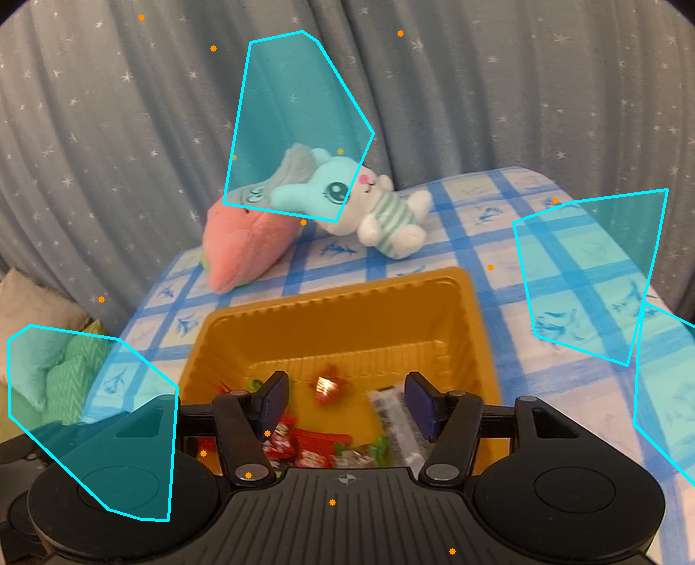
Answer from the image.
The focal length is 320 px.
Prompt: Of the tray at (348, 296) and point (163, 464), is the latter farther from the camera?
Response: no

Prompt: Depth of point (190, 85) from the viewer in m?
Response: 0.480 metres

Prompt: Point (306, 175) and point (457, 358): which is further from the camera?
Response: point (306, 175)

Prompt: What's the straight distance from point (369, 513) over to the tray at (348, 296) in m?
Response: 0.246 metres

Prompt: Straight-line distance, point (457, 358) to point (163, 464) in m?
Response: 0.237 metres

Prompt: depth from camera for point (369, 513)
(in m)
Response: 0.047 metres

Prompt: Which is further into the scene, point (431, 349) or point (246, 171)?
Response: point (246, 171)

